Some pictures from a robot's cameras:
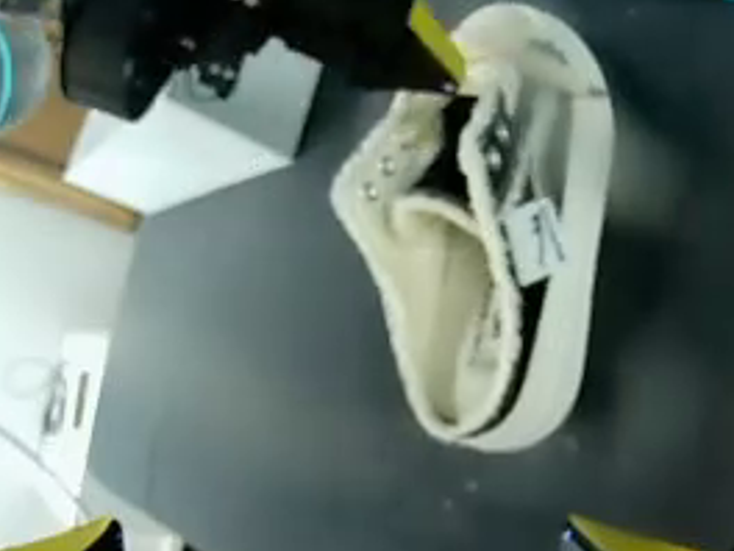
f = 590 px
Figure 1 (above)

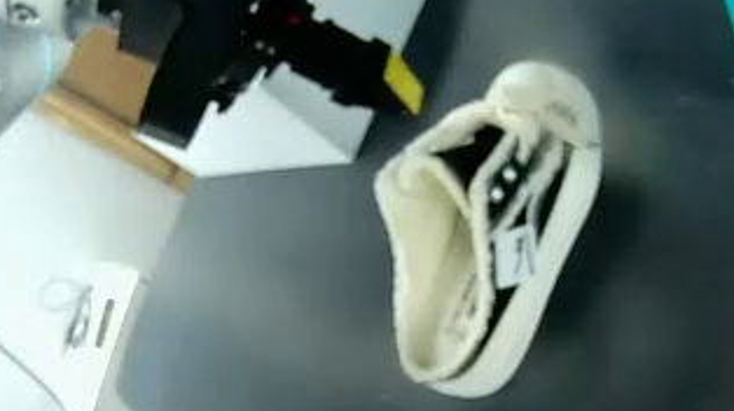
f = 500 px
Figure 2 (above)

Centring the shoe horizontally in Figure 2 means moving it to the left.
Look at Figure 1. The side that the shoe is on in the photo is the right.
